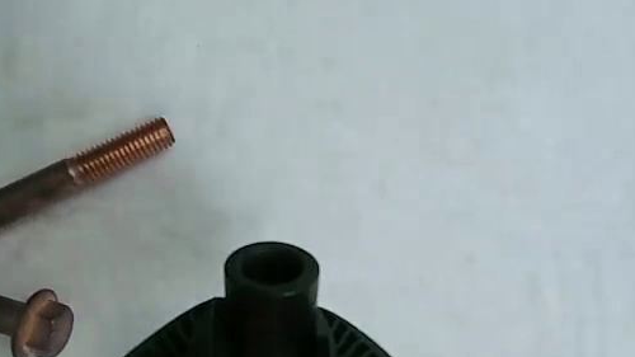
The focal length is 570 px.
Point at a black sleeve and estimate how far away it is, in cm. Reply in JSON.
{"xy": [273, 296], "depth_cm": 11.6}
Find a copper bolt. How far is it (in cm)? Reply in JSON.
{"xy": [48, 183], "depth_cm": 15.9}
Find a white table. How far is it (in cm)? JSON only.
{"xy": [480, 127], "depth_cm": 17.1}
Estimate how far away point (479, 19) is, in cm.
17.2
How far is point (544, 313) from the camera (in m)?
0.17
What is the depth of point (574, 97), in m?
0.17
